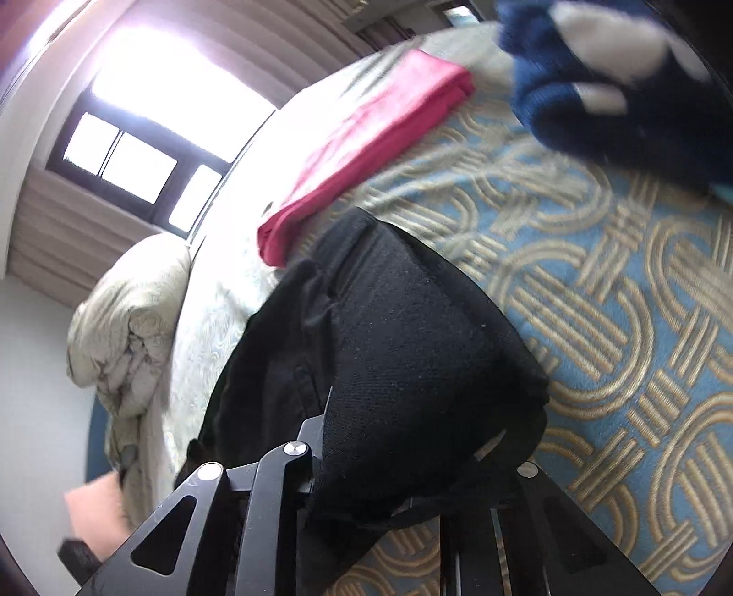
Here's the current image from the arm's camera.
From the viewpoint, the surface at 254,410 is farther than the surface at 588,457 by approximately 139 millimetres.
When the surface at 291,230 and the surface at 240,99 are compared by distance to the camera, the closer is the surface at 291,230.
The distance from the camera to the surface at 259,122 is 1825 millimetres.
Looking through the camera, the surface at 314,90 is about 657 millimetres away.
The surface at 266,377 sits 219 millimetres from the camera.
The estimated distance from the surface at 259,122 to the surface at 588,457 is 2648 millimetres.
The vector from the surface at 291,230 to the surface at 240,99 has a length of 2375 millimetres.
